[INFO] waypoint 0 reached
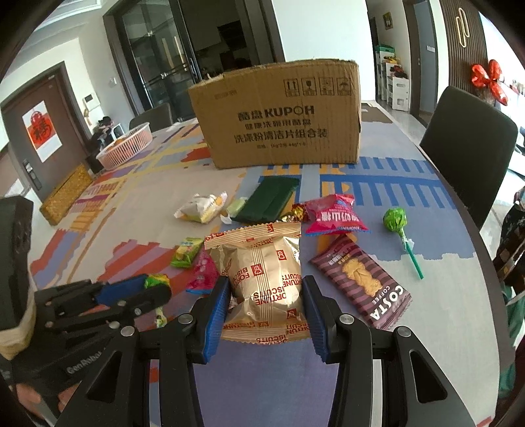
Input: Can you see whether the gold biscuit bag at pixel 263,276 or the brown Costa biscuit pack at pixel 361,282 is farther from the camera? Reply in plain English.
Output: Looks like the brown Costa biscuit pack.
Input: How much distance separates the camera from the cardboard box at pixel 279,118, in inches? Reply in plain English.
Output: Close to 9.5 inches.
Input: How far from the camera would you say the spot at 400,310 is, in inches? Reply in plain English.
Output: Around 5.0 inches.
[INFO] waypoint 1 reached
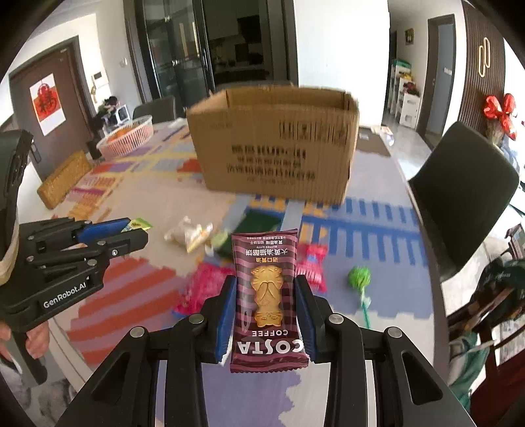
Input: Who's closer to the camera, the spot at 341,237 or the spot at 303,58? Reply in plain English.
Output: The spot at 341,237 is closer to the camera.
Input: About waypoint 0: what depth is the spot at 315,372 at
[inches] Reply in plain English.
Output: Estimated at 4.5 inches.
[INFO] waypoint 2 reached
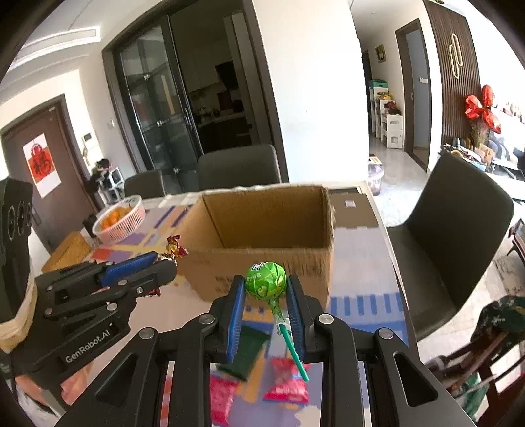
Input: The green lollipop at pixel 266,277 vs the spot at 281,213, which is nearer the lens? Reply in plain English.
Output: The green lollipop at pixel 266,277 is closest.
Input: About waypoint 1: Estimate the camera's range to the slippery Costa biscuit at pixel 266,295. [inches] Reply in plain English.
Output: 4.2 inches or so.
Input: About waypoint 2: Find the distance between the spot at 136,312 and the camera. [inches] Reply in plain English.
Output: 14.0 inches.
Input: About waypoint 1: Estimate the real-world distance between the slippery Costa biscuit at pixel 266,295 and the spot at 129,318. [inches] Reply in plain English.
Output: About 8.5 inches.
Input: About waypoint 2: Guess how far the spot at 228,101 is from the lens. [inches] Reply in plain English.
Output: 123.4 inches from the camera.
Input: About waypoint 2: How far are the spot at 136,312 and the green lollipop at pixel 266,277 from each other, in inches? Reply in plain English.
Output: Straight line: 16.3 inches.
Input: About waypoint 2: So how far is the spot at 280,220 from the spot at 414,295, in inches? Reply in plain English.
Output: My estimate is 20.0 inches.
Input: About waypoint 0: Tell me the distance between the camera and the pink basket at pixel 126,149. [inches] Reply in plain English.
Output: 21.6 inches from the camera.
